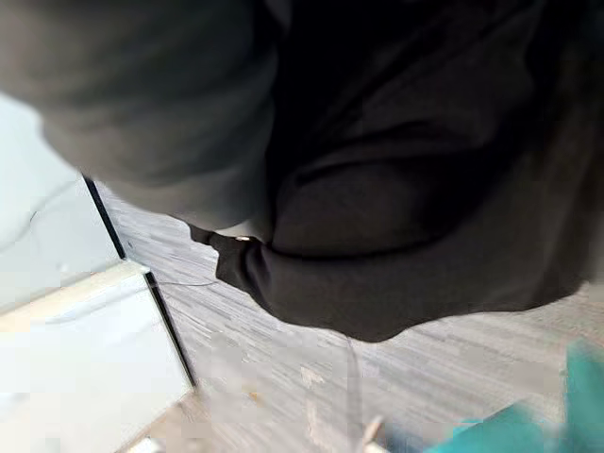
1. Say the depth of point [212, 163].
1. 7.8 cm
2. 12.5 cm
1
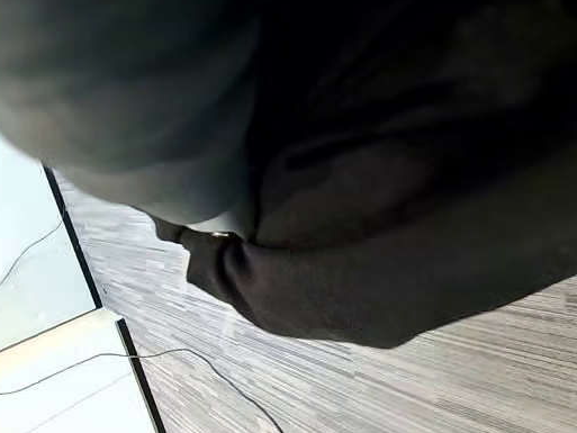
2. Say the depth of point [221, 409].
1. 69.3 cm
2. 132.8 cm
2
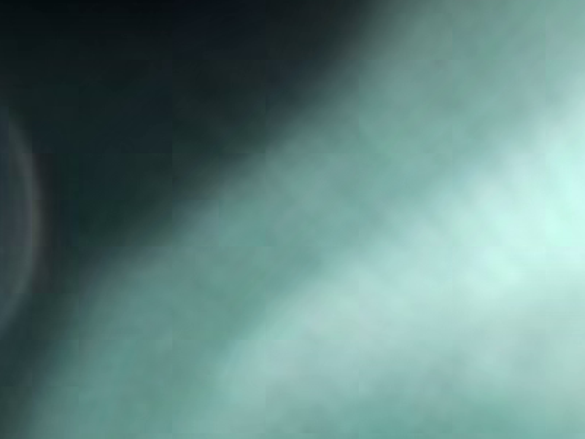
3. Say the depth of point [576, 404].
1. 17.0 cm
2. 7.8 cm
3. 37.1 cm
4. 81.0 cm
2
